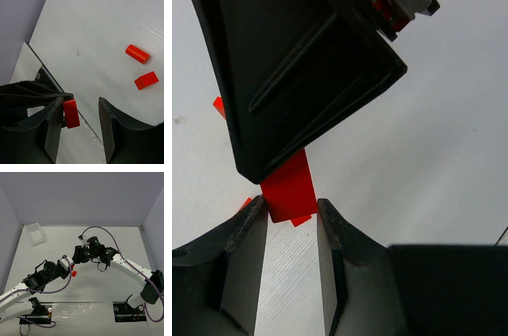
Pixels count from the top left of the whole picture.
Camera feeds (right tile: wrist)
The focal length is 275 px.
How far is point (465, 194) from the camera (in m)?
0.331
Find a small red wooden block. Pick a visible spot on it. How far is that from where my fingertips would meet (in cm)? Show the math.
Where the fingertips would meet: pixel (292, 203), depth ≈ 14.9 cm
Small red wooden block: pixel (288, 185), depth ≈ 13.2 cm
Ahead = object depth - fingertip depth = 13.2 - 14.9 = -1.7 cm
Right of the fingertips ≈ -0.1 cm
Down from the fingertips ≈ -1.0 cm
Distance = √(ahead² + right² + down²) = √((-1.7)² + (-0.1)² + (-1.0)²) = 2.0 cm
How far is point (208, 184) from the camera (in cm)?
37.9
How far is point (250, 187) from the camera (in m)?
0.369
